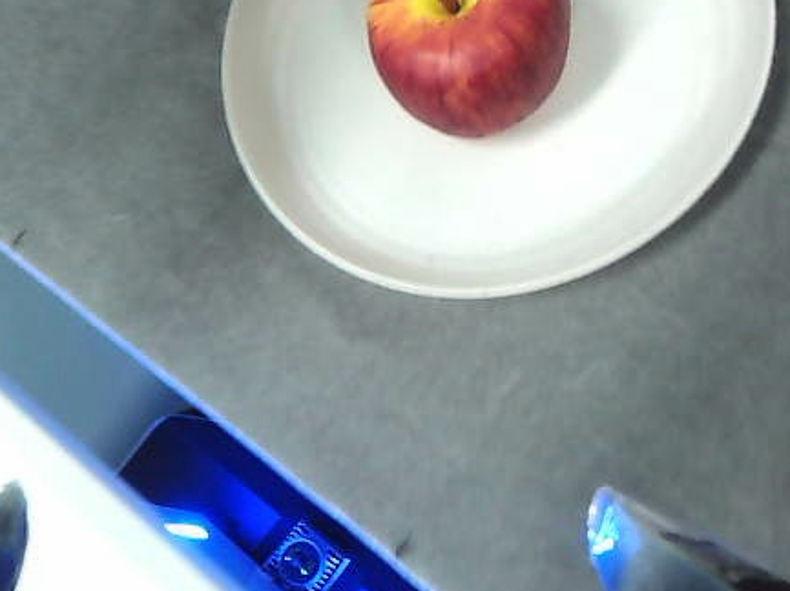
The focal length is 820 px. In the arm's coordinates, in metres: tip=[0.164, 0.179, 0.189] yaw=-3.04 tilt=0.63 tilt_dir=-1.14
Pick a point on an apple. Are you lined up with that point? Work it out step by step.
Apple: pixel (469, 0)
Spot straight below the gripper: (419, 528)
Error right in the picture ≈ 0.024 m
Error up in the picture ≈ 0.168 m
Picture right, in the arm's axes = (cos(yaw), sin(yaw)) = (cos(-3.04), sin(-3.04)) = (-0.995, -0.101)
Picture up, in the arm's axes = (-sin(yaw), cos(yaw)) = (0.101, -0.995)
Move = error right × picture right + error up × picture up = 0.024 × (-0.995, -0.101) + 0.168 × (0.101, -0.995) = (-0.007, -0.170) m
Target = tip + move = (0.164, 0.179) + (-0.007, -0.170) = (0.157, 0.009) m
Length of the move = √((-0.007)² + (-0.170)²) = 0.170 m
Lined up (within 0.02 m)? 0.170 ≥ 0.02, so no
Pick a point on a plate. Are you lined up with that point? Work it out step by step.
Plate: pixel (420, 210)
Spot straight below the gripper: (419, 528)
Error right in the picture ≈ 0.003 m
Error up in the picture ≈ 0.123 m
Picture right, in the arm's axes = (cos(yaw), sin(yaw)) = (cos(-3.04), sin(-3.04)) = (-0.995, -0.101)
Picture up, in the arm's axes = (-sin(yaw), cos(yaw)) = (0.101, -0.995)
Move = error right × picture right + error up × picture up = 0.003 × (-0.995, -0.101) + 0.123 × (0.101, -0.995) = (0.009, -0.123) m
Target = tip + move = (0.164, 0.179) + (0.009, -0.123) = (0.173, 0.056) m
Length of the move = √(0.009² + (-0.123)²) = 0.123 m
Lined up (within 0.02 m)? 0.123 ≥ 0.02, so no
